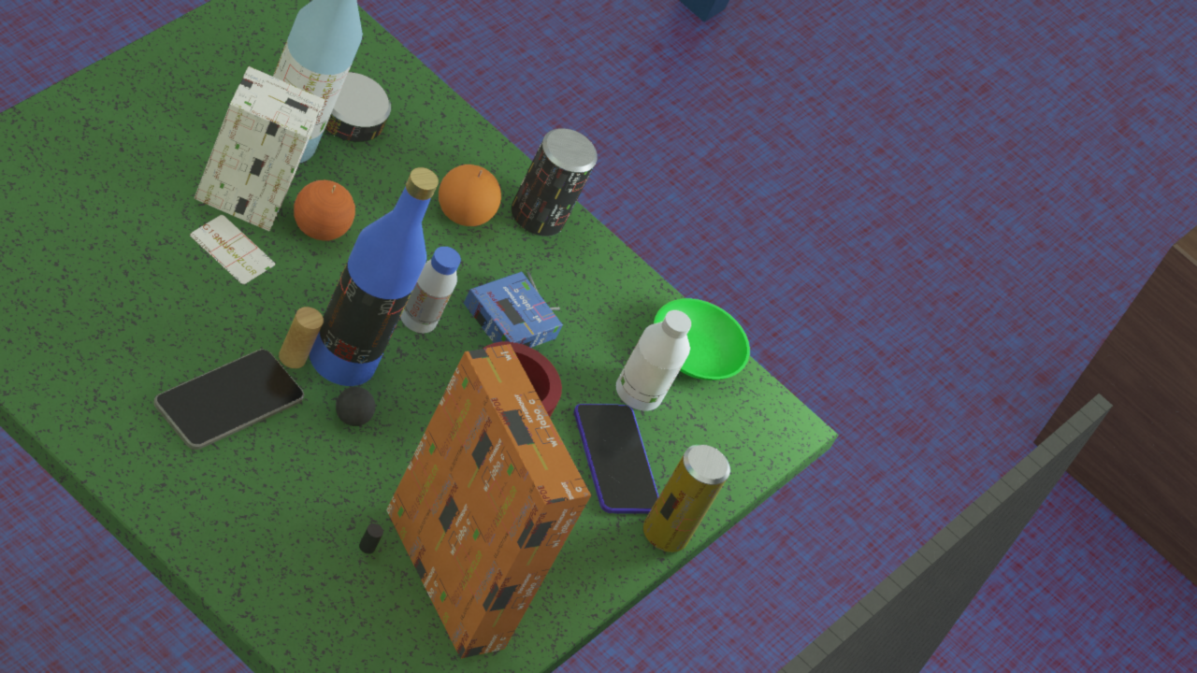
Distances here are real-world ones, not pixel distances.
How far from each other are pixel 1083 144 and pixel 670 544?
7.856 feet

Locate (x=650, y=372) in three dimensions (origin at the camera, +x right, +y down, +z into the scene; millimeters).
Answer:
(58, 40, 3792)

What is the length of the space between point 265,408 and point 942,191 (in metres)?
2.280

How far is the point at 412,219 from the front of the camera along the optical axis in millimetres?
3547

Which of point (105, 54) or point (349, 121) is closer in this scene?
point (349, 121)

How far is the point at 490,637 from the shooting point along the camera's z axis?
11.549 feet

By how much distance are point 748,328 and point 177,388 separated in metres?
1.850

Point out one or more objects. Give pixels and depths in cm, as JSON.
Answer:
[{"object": "ball", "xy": [355, 406], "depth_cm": 364.8}, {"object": "card", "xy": [232, 250], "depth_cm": 378.1}]

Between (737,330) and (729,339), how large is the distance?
0.014 meters

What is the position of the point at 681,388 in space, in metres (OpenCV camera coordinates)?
(0.094, 0.059, 3.882)

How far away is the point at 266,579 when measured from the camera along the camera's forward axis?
138.15 inches

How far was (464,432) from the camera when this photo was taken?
11.328ft

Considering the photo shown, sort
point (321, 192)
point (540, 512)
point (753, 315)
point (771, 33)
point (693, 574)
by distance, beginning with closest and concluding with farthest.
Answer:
point (540, 512) < point (321, 192) < point (693, 574) < point (753, 315) < point (771, 33)

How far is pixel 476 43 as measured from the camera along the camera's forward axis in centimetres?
554.1

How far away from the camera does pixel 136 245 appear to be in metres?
3.738

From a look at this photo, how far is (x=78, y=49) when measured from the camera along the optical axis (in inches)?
205.84

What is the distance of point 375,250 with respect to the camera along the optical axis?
3.573m

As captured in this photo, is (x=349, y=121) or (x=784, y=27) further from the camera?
(x=784, y=27)
